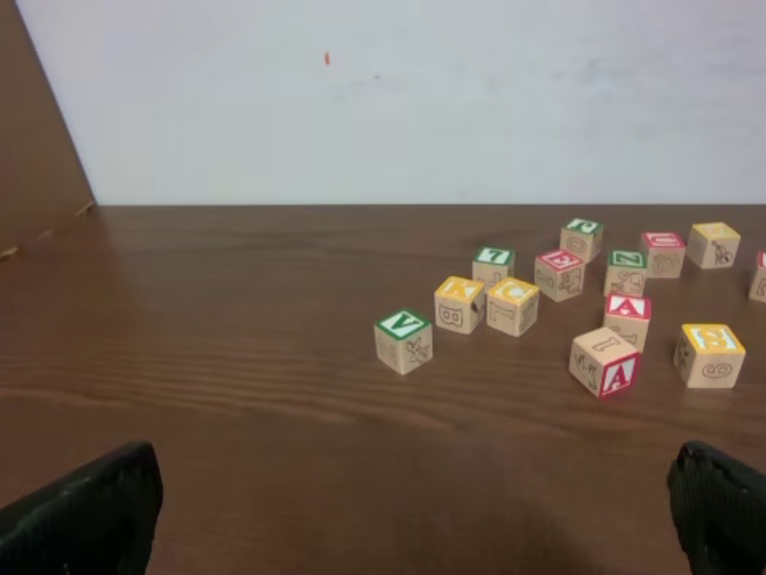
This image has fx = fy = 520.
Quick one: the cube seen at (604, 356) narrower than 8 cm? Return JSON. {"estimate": true}
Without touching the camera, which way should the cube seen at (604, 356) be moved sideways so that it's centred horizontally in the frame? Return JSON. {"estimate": "left"}
